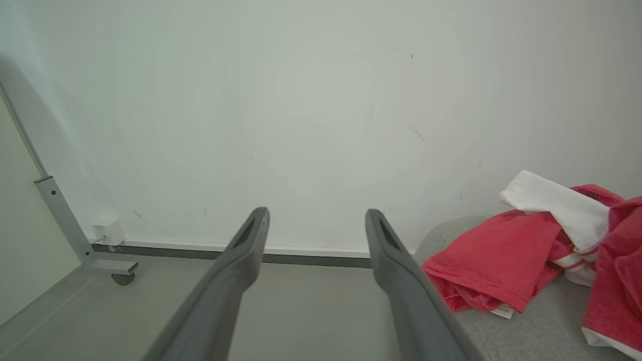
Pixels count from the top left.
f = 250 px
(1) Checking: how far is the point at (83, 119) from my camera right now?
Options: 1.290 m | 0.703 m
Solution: 0.703 m
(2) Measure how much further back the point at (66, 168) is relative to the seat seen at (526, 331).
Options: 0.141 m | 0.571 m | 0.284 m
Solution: 0.571 m
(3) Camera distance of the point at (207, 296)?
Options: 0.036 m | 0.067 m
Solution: 0.067 m
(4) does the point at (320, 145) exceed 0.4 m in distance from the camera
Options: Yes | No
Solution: Yes
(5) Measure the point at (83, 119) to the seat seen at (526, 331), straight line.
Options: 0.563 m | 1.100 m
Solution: 1.100 m
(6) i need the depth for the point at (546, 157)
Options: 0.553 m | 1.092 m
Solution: 0.553 m
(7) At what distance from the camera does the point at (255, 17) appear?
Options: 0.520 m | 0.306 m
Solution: 0.520 m
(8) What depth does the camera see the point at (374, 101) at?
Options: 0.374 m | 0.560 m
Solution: 0.560 m
